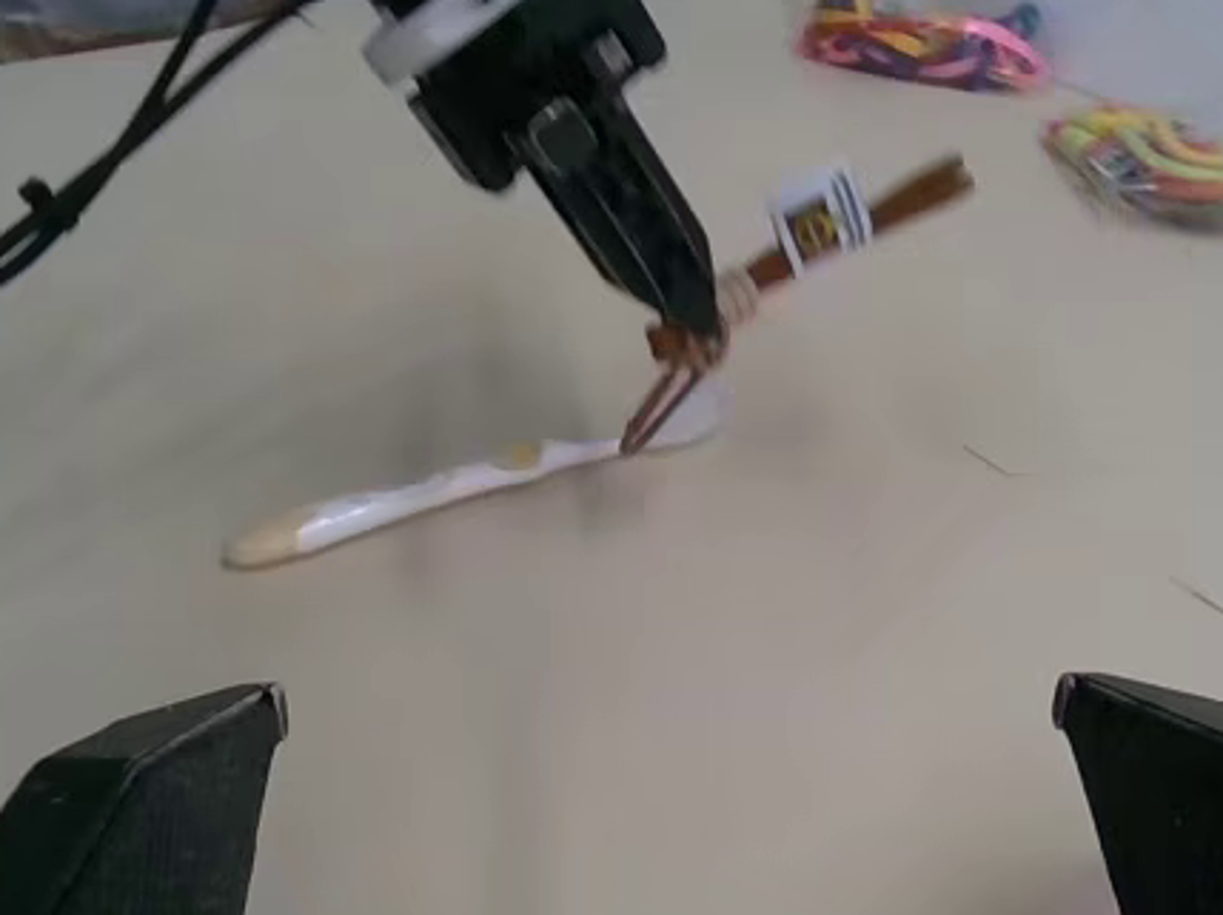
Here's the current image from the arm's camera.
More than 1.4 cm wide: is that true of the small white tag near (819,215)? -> Yes
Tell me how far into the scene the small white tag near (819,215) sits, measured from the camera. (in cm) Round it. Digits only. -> 35
